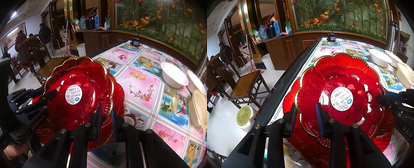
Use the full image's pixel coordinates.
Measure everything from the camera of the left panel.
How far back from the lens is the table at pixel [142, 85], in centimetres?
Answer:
22
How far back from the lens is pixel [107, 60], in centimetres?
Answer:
31
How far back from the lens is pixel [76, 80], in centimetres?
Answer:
18
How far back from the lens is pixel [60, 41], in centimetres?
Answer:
261
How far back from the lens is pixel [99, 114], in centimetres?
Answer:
10
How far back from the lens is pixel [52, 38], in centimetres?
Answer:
230
